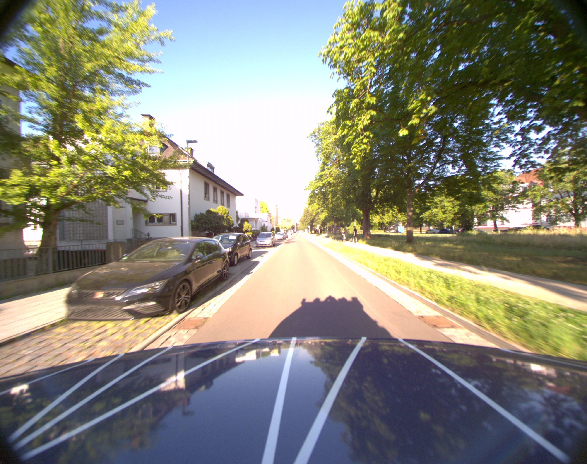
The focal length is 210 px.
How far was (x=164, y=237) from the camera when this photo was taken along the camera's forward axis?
1867cm

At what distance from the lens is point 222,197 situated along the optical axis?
2780cm

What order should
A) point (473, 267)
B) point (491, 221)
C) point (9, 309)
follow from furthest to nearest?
1. point (491, 221)
2. point (473, 267)
3. point (9, 309)

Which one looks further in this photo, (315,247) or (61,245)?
(315,247)

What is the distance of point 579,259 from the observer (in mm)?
8995

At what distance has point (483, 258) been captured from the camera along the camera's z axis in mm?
9523

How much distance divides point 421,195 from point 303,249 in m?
11.8

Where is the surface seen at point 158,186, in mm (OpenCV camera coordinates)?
(-4998, -1740, 7567)

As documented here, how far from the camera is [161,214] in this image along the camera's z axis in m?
18.6

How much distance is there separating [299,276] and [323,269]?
2075 millimetres

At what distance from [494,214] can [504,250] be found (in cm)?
3182

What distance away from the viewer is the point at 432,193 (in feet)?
51.2

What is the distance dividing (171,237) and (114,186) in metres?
12.6

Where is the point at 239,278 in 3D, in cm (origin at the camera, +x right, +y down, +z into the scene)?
(-207, 165, 771)

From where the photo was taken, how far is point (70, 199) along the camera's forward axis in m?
7.30

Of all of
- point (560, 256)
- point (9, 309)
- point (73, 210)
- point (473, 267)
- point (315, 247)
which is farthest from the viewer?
point (315, 247)

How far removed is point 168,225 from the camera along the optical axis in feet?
61.0

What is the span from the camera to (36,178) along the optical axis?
228 inches

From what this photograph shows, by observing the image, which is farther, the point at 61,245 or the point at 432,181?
the point at 61,245

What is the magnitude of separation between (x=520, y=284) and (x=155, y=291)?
9.40 metres

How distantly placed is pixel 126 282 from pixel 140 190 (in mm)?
6376

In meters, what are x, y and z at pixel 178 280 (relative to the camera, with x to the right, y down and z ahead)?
(-2.27, 0.91, 4.01)

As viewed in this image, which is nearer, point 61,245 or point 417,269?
point 417,269
